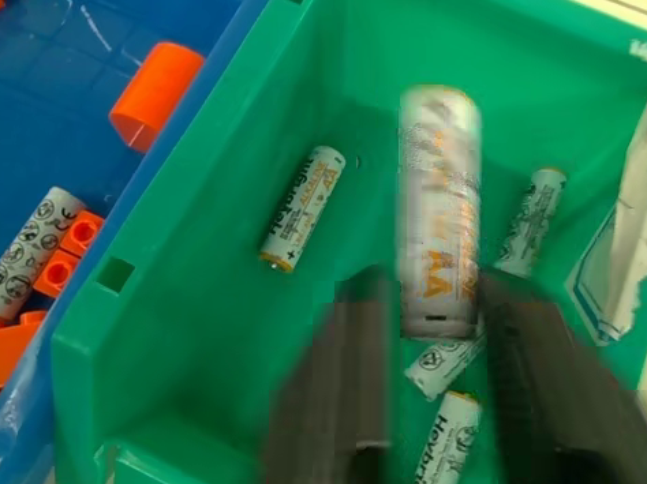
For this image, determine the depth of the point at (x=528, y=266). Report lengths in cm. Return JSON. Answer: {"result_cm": 19.6}
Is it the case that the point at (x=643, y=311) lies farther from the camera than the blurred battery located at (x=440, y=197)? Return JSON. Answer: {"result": true}
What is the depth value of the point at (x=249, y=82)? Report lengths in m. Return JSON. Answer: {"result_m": 0.137}
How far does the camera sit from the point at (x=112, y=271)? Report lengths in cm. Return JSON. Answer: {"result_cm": 11.8}
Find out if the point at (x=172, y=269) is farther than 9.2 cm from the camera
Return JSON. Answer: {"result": true}
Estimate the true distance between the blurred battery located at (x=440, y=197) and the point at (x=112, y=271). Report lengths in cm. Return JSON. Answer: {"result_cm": 7.1}
